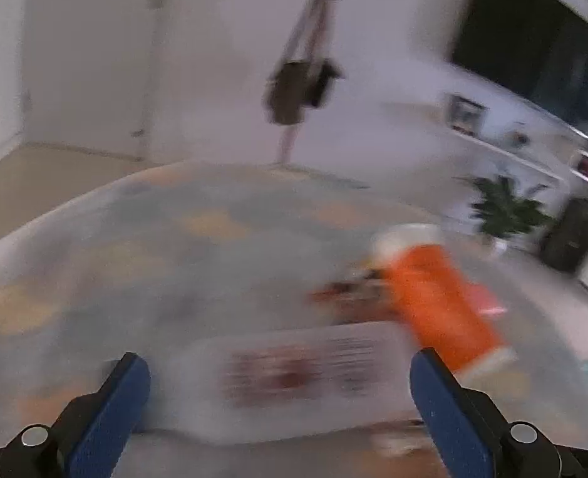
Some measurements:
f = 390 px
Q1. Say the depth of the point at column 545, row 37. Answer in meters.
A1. 1.46 m

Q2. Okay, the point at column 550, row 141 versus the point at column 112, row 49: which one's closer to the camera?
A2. The point at column 112, row 49

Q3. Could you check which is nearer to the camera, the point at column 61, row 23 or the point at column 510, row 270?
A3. The point at column 61, row 23

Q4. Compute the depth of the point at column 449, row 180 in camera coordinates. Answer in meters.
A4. 2.00 m

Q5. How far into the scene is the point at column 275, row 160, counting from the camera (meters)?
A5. 1.91 m

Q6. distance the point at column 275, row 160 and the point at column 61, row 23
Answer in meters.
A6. 1.36 m

